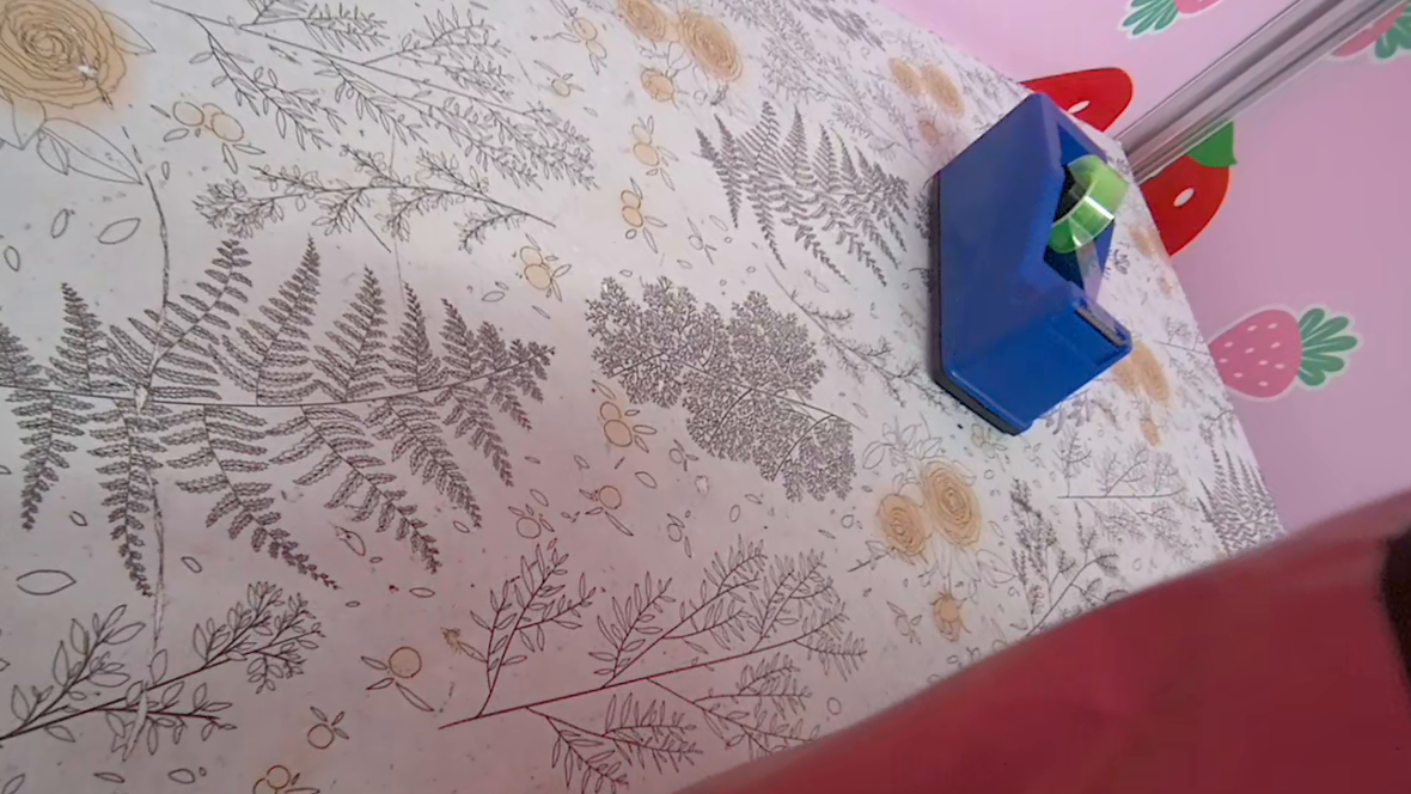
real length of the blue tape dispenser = 6.5 inches
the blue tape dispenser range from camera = 15.4 inches
